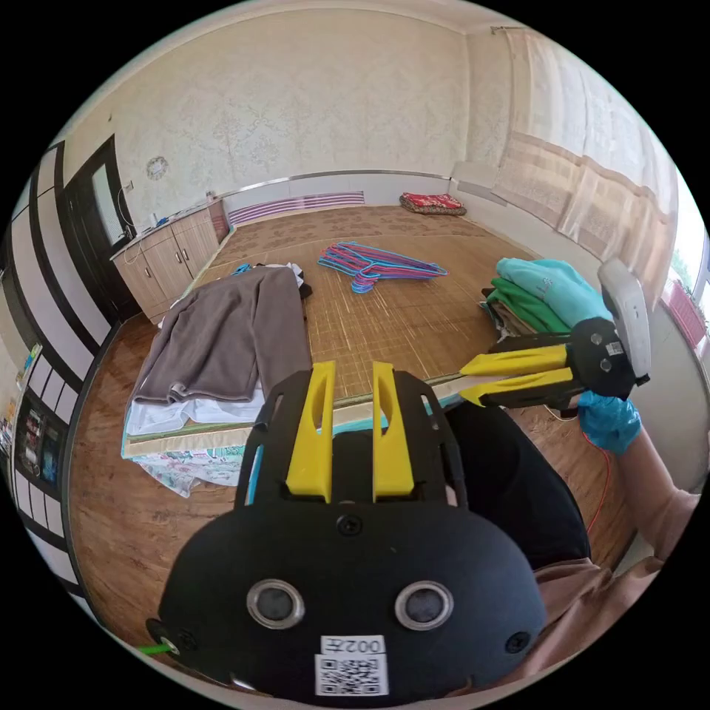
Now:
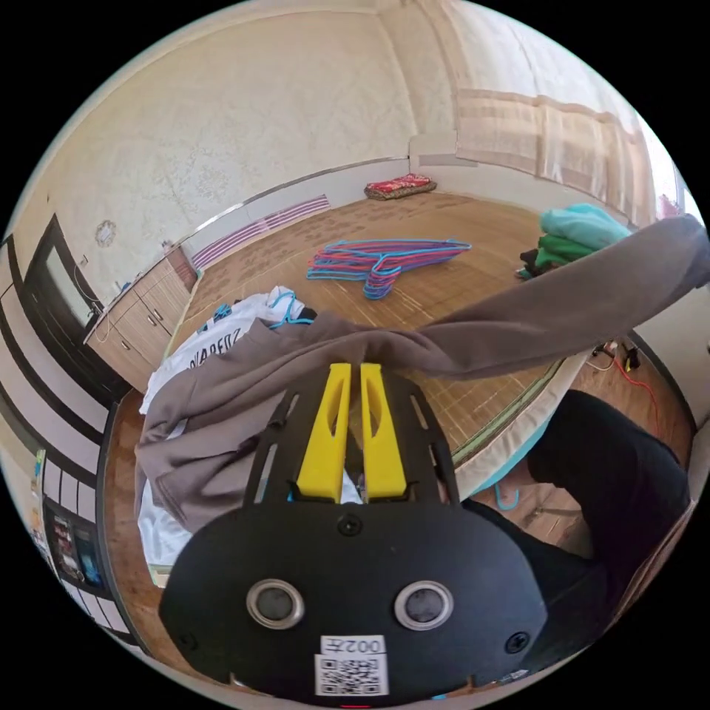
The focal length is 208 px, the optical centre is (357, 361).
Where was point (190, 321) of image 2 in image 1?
[214, 269]
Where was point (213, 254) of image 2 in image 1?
[249, 215]
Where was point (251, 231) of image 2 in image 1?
[288, 205]
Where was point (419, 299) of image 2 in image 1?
[388, 301]
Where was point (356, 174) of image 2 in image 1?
[397, 182]
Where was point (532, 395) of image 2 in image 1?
[432, 383]
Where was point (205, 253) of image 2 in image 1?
[242, 212]
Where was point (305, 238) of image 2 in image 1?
[330, 227]
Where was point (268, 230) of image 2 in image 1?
[304, 209]
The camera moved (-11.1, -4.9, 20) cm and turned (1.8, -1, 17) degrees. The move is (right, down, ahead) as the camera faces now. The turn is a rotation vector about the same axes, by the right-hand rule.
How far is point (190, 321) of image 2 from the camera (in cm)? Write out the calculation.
Match in image 1: (214, 269)
Lens distortion: too large to triangulate
Depth by eye ≈ 90.7 cm
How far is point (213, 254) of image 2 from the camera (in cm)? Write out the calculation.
Match in image 1: (249, 215)
Lens distortion: too large to triangulate
Depth by eye ≈ 155.2 cm
